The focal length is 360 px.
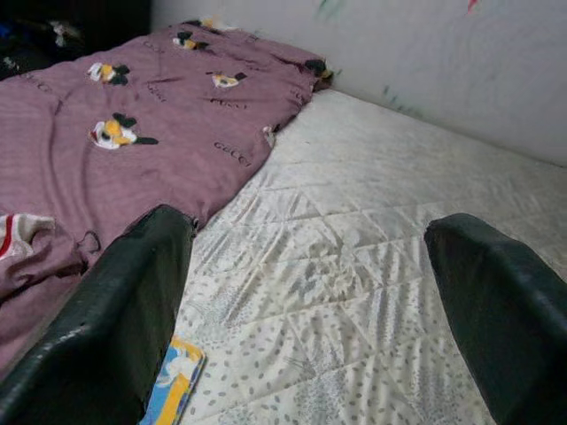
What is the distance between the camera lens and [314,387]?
0.449m

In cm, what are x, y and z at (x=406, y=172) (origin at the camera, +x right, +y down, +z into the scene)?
(33.3, -10.2, 97.6)

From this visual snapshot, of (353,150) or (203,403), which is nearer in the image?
(203,403)

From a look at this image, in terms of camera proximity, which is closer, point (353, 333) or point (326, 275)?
point (353, 333)

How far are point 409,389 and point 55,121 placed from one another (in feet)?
2.667

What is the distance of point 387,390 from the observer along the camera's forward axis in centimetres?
47.0

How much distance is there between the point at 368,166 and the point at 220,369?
26.35 inches

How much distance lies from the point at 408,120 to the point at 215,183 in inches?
34.99

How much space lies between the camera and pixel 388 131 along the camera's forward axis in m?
1.180

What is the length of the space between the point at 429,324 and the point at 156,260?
23.21 inches

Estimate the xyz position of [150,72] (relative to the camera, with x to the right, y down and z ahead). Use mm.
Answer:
(-384, -397, 1038)

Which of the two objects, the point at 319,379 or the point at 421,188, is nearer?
the point at 319,379

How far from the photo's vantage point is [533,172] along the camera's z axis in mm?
1197

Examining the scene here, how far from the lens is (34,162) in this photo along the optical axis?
63.4 cm

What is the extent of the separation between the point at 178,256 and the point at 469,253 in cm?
6.8

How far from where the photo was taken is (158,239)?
7.7 cm

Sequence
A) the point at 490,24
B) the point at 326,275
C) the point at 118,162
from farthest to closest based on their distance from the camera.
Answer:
the point at 490,24, the point at 118,162, the point at 326,275

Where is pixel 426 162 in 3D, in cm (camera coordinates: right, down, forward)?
(42.1, -13.9, 105.9)

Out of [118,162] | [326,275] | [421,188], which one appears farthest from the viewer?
[421,188]

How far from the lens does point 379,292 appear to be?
602 mm

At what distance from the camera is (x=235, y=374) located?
44.0cm

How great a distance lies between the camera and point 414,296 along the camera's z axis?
2.020 ft

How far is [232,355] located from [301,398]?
9.9 centimetres
